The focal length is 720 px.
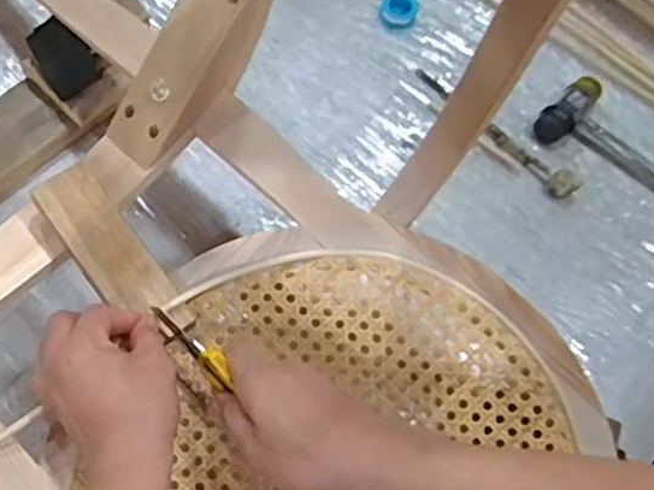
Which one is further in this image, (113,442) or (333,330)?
(333,330)

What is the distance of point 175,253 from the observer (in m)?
0.711

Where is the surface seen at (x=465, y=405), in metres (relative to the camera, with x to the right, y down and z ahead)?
(0.106, 0.129, 0.596)

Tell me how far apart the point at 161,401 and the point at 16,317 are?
0.270 m

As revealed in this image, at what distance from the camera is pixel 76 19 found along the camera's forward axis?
66.4cm

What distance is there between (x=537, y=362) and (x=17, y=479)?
0.411m

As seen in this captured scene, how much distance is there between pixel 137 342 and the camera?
1.625ft

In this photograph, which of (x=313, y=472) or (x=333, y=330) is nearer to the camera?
(x=313, y=472)

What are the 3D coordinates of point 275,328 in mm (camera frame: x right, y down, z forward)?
(-45, 68, 584)

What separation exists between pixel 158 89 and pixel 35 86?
233 millimetres

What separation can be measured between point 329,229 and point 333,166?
7.47 inches

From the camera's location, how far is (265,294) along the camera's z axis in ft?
1.935

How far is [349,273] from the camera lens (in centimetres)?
60.4

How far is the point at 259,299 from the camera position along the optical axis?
23.15 inches

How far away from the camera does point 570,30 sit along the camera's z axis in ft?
2.990

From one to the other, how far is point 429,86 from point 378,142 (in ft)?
0.340

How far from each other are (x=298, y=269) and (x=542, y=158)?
35.5 centimetres

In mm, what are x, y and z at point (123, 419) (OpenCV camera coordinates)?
(-129, 110, 434)

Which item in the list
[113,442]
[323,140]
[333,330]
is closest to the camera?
[113,442]

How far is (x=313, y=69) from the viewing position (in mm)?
839

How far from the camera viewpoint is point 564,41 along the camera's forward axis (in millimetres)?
906

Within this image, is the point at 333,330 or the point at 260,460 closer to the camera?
the point at 260,460

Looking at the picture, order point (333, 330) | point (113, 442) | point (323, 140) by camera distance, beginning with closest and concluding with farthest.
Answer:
point (113, 442), point (333, 330), point (323, 140)
